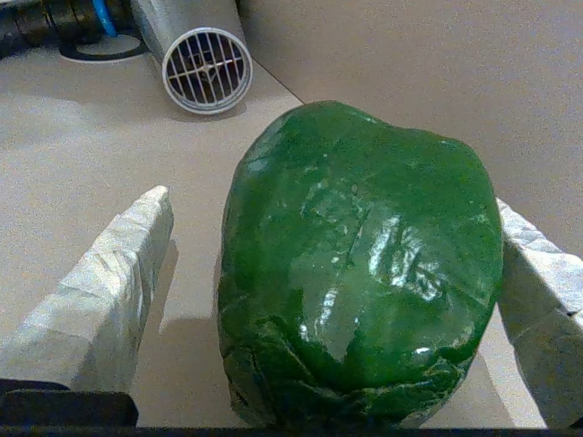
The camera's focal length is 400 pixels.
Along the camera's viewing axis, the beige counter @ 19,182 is 0.221 metres out.
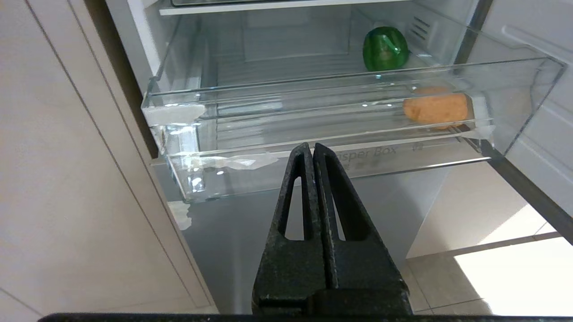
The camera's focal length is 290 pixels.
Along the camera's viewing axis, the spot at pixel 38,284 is 0.800 metres out.
